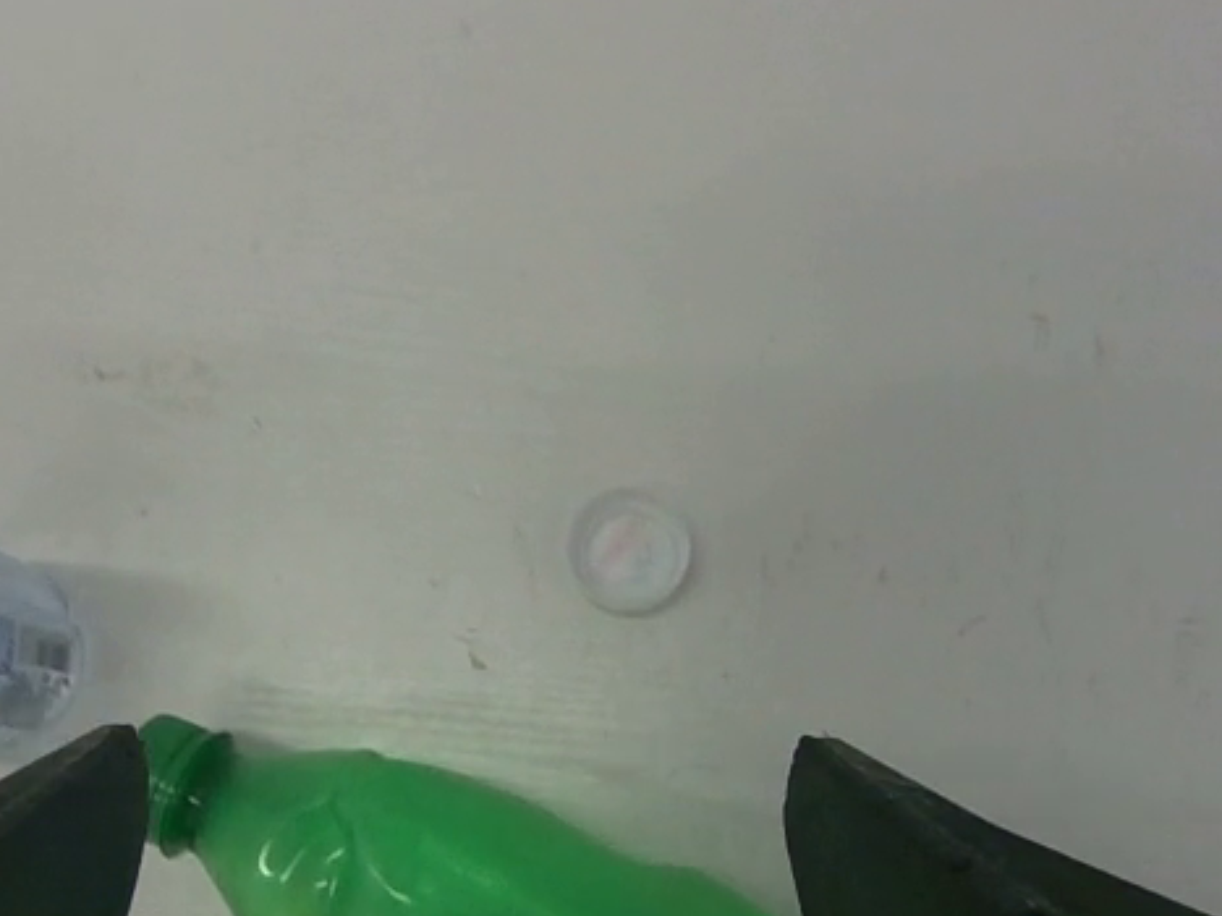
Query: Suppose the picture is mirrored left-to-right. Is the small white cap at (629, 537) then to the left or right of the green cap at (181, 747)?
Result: left
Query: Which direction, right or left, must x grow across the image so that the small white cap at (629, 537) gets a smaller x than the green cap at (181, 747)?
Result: left
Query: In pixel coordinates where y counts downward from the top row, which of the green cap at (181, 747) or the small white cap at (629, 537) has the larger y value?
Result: the green cap
